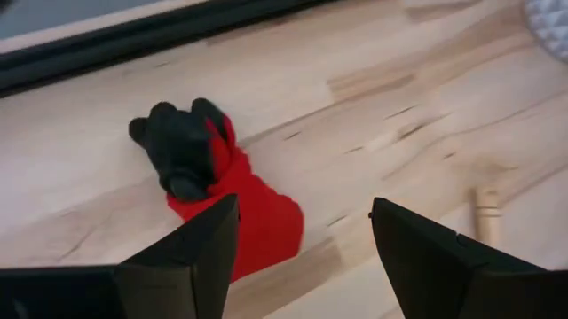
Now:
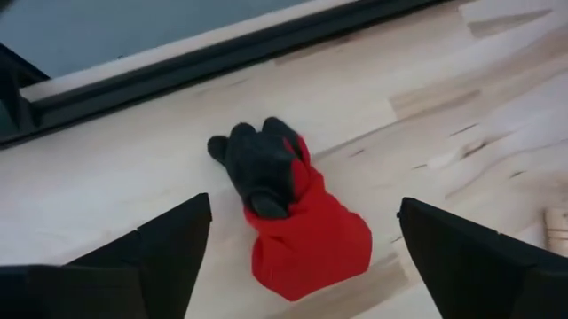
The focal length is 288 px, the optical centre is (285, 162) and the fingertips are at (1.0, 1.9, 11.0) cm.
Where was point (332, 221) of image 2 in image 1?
[258, 203]
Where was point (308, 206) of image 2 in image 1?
[228, 187]
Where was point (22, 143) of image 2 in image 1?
out of view
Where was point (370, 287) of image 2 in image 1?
[306, 272]
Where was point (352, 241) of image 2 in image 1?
[282, 224]
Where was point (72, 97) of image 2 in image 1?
out of view
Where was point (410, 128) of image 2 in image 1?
[347, 111]
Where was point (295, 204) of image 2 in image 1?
[215, 185]
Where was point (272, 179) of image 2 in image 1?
[193, 160]
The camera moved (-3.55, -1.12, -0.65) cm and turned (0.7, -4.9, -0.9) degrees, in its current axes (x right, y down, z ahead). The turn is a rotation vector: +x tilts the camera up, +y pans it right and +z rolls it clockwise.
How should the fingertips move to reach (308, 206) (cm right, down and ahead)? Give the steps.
Same point in image 1: (228, 187)
Lens distortion: small
With the camera's turn undone = (228, 187) rotated by (-0.7, 4.9, 0.9) degrees = (253, 190)
Shift in x = 253 − 308 = -55 px
Pixels from centre = 253 − 285 = -32 px
Depth = (focal length × move right − pixels from centre × move ahead) ÷ shift = (288 × (-3.55) − (-32) × (-0.65)) ÷ (-55) = (-1022.4 − 20.8) ÷ (-55) = -1043.2 ÷ (-55) = 19.0 cm
Right of the camera = (x − centre x) × depth ÷ focal length = (308 − 285) × 19.0 ÷ 288 = 1.5 cm
Down from the camera = (y − centre y) × depth ÷ focal length = (206 − 162) × 19.0 ÷ 288 = 2.9 cm
From the fingertips = (right, down, depth) − fingertips = (1.5, 2.9, 19.0) − (1.0, 1.9, 11.0) = (0.5, 1.0, 8.0) cm
Between the fingers? no
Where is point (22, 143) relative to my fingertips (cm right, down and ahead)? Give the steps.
Same point in image 1: out of view, so can't triangulate
Depth by eye ≈ 22.8 cm
Right of the camera ≈ -21.1 cm
Down from the camera ≈ -1.5 cm
From the fingertips = (right, down, depth) − fingertips = (-21.1, -1.5, 22.8) − (1.0, 1.9, 11.0) = (-22.1, -3.4, 11.8) cm
Between the fingers? no
